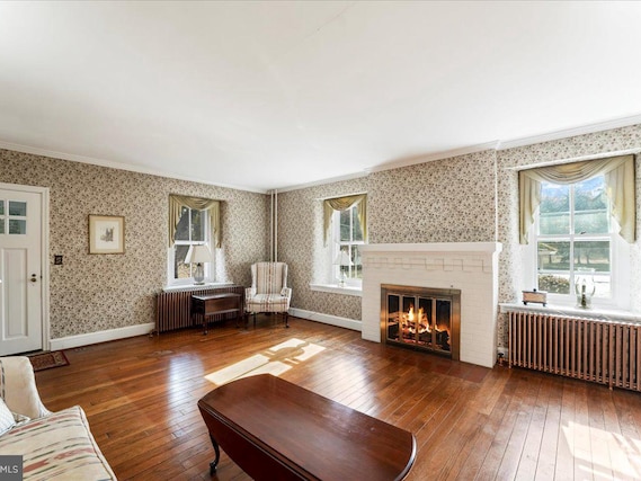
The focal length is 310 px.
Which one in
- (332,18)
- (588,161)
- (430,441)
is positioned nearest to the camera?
(332,18)

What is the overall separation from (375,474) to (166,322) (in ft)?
13.9

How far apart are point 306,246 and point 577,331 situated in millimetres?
3840

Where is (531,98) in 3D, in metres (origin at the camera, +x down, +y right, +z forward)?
(-1.13, 1.67, 2.58)

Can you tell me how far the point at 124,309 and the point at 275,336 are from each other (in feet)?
7.22

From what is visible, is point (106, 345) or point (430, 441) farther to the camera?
point (106, 345)

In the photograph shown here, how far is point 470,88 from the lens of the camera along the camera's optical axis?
2394 millimetres

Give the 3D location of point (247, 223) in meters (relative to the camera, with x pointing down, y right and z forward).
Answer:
(-0.33, -1.43, 5.99)

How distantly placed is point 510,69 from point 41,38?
288 centimetres

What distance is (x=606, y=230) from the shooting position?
3.40m

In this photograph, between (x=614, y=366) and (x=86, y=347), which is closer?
(x=614, y=366)

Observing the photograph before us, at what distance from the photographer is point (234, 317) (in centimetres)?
556

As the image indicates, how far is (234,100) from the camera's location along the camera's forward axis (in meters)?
2.49

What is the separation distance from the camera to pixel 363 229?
5.11 metres

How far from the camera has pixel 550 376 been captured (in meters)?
3.29

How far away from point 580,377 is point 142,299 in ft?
17.7

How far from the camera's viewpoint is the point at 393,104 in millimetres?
2618

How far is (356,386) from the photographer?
9.71ft

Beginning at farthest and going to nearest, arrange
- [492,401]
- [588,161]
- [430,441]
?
[588,161] > [492,401] > [430,441]

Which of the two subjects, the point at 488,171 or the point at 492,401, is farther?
the point at 488,171

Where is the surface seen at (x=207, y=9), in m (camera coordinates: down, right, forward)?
(-1.15, -0.57, 1.53)

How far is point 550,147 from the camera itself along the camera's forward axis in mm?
3427

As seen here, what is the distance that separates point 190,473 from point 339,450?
0.99m
